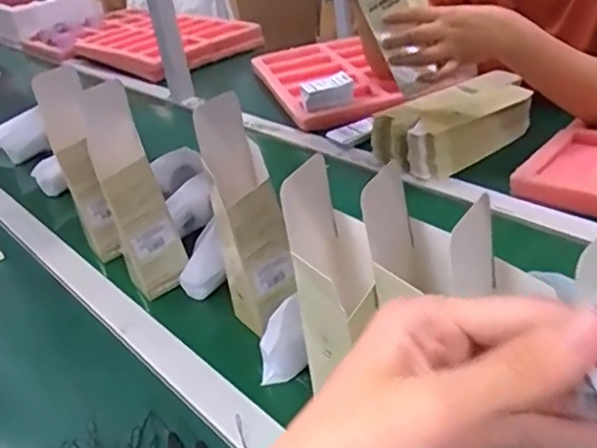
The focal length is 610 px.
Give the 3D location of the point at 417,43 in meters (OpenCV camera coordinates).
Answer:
(0.167, -0.254, 0.865)

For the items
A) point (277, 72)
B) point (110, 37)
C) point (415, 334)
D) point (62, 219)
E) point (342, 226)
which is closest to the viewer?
point (415, 334)

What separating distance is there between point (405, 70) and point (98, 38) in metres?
1.744

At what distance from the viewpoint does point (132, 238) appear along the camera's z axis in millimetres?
689

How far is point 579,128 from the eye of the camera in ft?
3.053

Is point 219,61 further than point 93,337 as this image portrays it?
Yes

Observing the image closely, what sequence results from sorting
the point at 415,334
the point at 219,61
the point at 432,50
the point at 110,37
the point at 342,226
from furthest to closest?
the point at 110,37
the point at 219,61
the point at 432,50
the point at 342,226
the point at 415,334

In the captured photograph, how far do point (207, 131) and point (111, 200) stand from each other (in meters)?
0.159

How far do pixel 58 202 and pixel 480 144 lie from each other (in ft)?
2.322

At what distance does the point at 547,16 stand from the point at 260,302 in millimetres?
771

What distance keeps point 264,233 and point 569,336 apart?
0.409 metres

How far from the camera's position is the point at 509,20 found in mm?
851

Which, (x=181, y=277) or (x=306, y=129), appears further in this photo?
(x=306, y=129)

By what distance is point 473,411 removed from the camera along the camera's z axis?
187 mm

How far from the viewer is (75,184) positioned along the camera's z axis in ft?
2.542

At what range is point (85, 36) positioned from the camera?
7.519 feet

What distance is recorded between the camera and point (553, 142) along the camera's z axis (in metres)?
0.904

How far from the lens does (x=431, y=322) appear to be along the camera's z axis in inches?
8.26

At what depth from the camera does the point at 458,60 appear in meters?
0.869

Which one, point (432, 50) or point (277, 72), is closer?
point (432, 50)

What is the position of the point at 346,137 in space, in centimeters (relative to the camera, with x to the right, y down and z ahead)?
(8.4, -15.1, 107.8)

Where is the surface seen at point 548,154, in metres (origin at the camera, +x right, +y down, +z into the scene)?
(0.360, -0.099, 0.883)

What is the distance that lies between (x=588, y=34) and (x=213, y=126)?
2.477 feet
